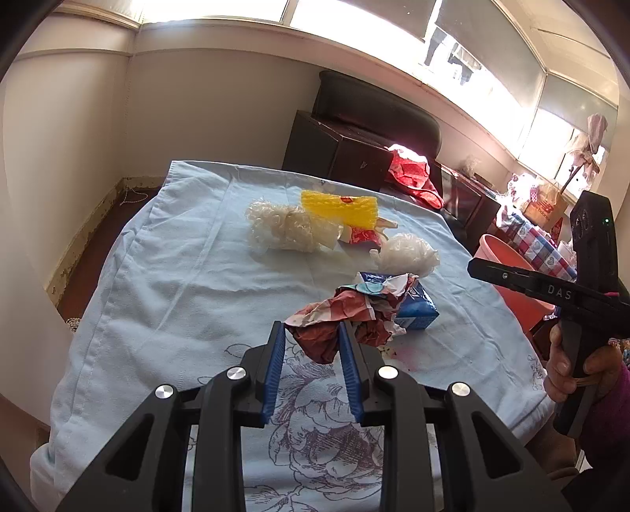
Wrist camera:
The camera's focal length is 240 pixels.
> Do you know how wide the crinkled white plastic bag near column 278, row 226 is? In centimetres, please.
4.4 centimetres, roughly.
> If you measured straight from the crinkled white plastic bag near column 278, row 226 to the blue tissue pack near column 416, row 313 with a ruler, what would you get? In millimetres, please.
Roughly 152 millimetres.
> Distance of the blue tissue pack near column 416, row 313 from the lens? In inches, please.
7.8 inches from the camera.
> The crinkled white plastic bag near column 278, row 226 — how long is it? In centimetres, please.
I'd guess 9.2 centimetres.
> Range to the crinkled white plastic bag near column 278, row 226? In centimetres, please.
About 23.3 centimetres from the camera.
